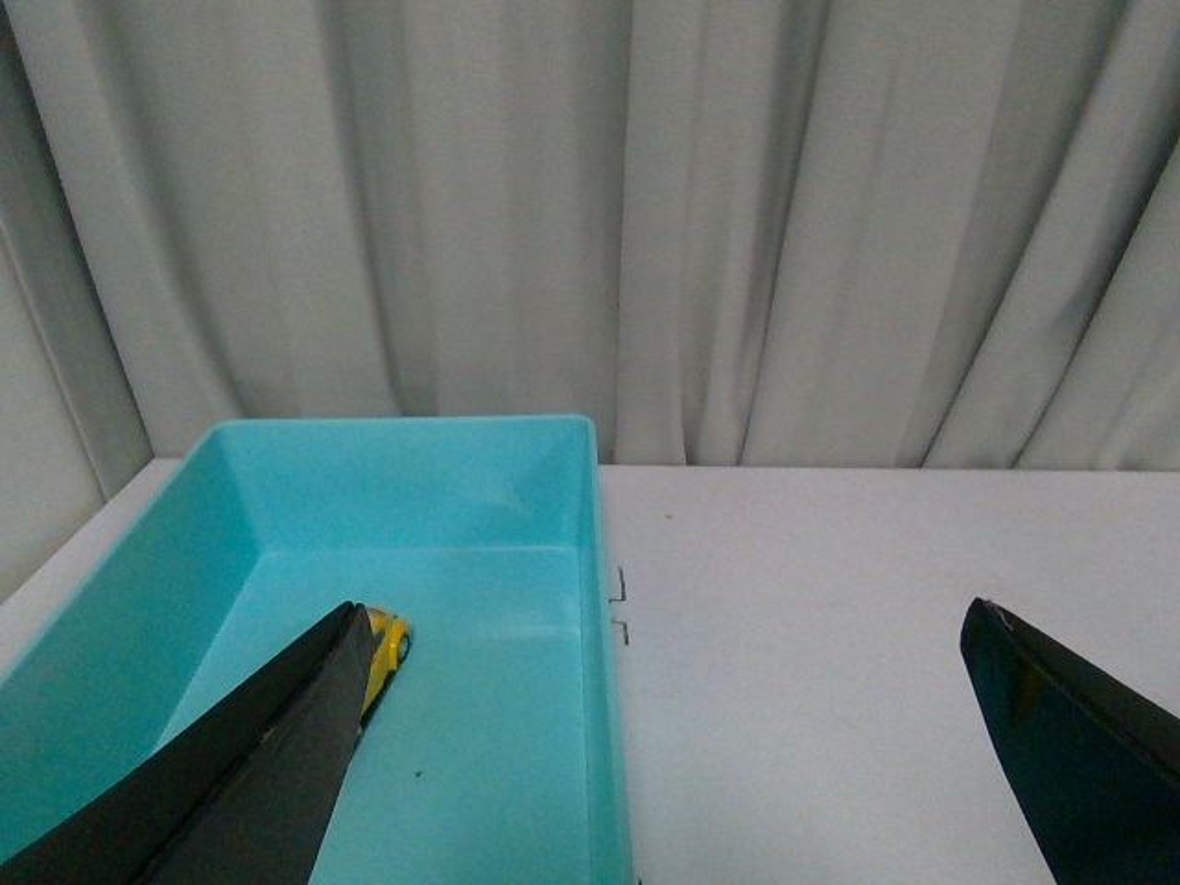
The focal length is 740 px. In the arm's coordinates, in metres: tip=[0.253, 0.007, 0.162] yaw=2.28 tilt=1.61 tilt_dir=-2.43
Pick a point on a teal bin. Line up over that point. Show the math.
Teal bin: pixel (519, 613)
Going straight down, the gripper lands: below the image
Error right in the image ≈ -0.046 m
Error up in the image ≈ 0.279 m
Image right, in the arm's axes = (cos(yaw), sin(yaw)) = (cos(2.28), sin(2.28)) = (-0.651, 0.759)
Image up, in the arm's axes = (-sin(yaw), cos(yaw)) = (-0.759, -0.651)
Move = error right * image right + error up * image up = -0.046 * (-0.651, 0.759) + 0.279 * (-0.759, -0.651) = (-0.182, -0.217) m
New position = tip + move = (0.253, 0.007) + (-0.182, -0.217) = (0.071, -0.210) m
Length of the move = sqrt((-0.182)^2 + (-0.217)^2) = 0.283 m
Lined up before the move (within 0.02 m)? 0.283 >= 0.02, so no
